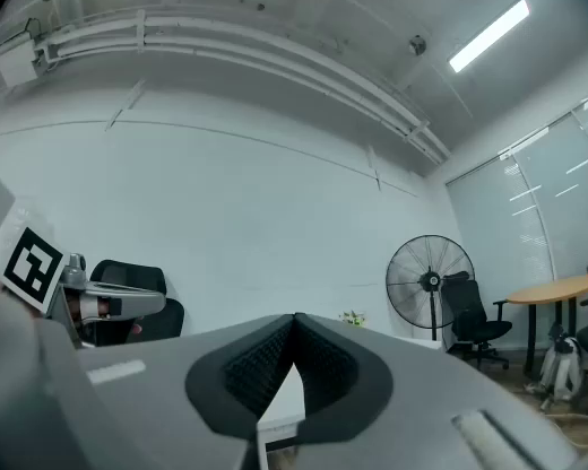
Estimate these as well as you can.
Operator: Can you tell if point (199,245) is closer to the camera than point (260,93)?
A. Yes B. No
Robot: A
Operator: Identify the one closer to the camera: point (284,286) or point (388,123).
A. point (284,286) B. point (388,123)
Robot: A
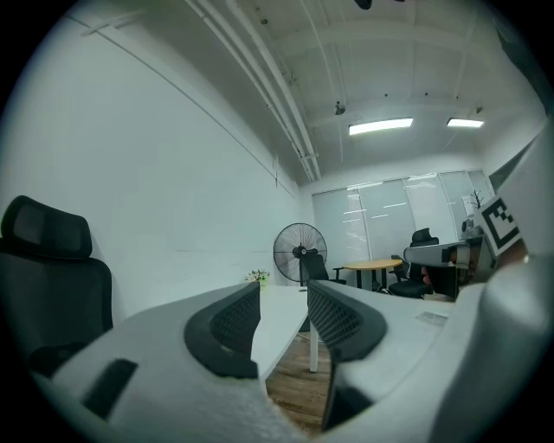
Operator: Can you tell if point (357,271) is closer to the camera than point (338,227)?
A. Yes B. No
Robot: A
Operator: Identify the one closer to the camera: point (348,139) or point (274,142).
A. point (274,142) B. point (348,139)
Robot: A
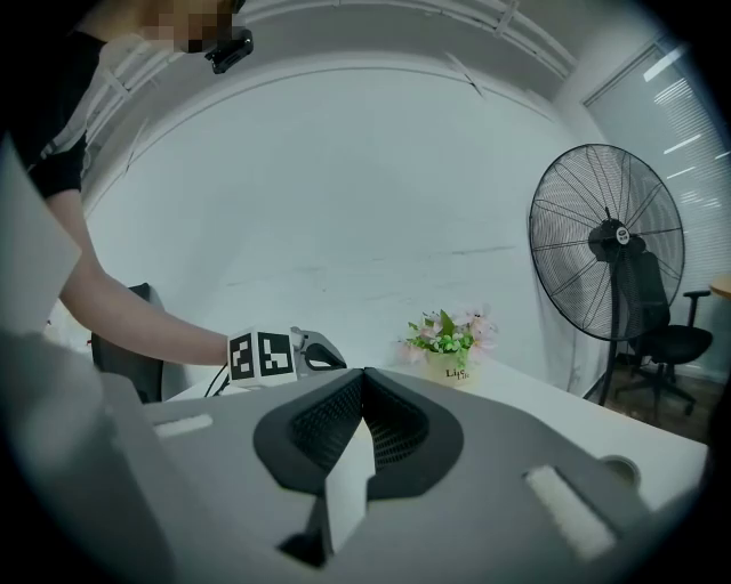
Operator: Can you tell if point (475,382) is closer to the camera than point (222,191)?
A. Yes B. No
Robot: A
